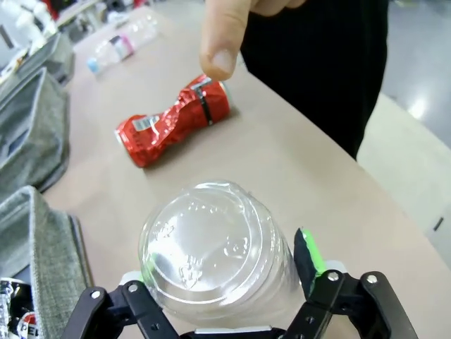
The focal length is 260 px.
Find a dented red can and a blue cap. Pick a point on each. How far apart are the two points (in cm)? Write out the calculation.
Dented red can: at (173, 122), depth: about 25.0 cm
Blue cap: at (92, 65), depth: about 45.1 cm
Difference across the image: about 28.4 cm
Depth difference = 45.1 - 25.0 = 20.1 cm
Straight-line distance = sqrt(difference across the image^2 + depth difference^2) = sqrt(28.4^2 + 20.1^2) = 34.8 cm
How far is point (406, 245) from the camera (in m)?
0.157
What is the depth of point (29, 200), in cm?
21.9
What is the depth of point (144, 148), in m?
0.244
